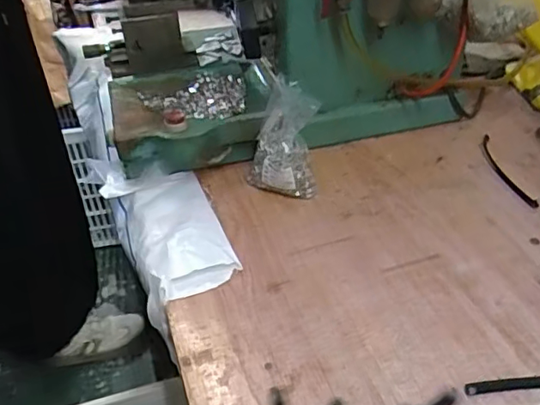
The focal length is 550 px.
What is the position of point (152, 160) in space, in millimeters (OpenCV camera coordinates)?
(-126, -46, 597)

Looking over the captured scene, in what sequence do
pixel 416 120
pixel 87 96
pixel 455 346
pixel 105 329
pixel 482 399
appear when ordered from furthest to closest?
pixel 105 329 → pixel 87 96 → pixel 416 120 → pixel 455 346 → pixel 482 399

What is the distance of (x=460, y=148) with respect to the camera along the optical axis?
661mm

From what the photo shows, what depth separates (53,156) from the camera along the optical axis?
3.418 feet

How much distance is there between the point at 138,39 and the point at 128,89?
8.6 centimetres

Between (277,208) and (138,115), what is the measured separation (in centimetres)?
19.6

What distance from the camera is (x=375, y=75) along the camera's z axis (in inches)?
25.40

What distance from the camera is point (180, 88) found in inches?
26.48

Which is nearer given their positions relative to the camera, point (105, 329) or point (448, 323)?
point (448, 323)

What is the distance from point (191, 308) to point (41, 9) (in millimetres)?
1496

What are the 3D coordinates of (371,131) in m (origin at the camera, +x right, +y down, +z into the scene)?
(0.127, -0.088, 0.686)

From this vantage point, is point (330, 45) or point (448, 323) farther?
point (330, 45)

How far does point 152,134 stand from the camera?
1.903 ft

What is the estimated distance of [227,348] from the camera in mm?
443

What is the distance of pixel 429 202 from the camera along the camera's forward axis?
58.3 cm

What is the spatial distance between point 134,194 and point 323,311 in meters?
0.260

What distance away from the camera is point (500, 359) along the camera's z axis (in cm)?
42.5

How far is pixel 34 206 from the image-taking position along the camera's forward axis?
3.761 feet

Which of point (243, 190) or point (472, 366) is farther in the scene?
point (243, 190)

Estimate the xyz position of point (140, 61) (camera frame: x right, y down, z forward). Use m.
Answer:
(-0.170, -0.186, 0.729)

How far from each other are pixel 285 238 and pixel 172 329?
144 mm

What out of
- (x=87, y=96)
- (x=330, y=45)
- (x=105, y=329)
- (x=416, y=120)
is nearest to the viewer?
(x=330, y=45)

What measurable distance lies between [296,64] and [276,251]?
211 millimetres
